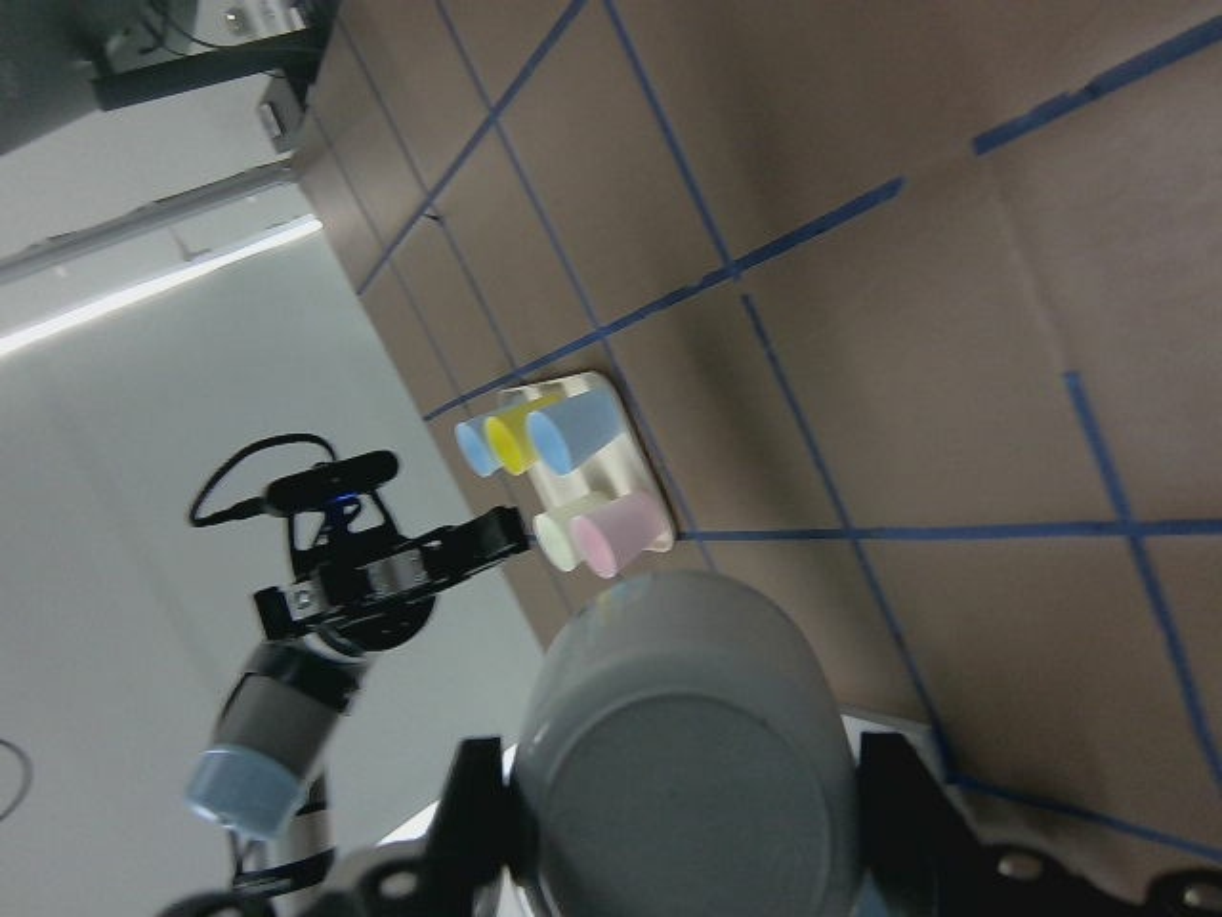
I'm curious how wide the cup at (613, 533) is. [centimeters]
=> 6.2
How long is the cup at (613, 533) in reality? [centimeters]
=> 10.8
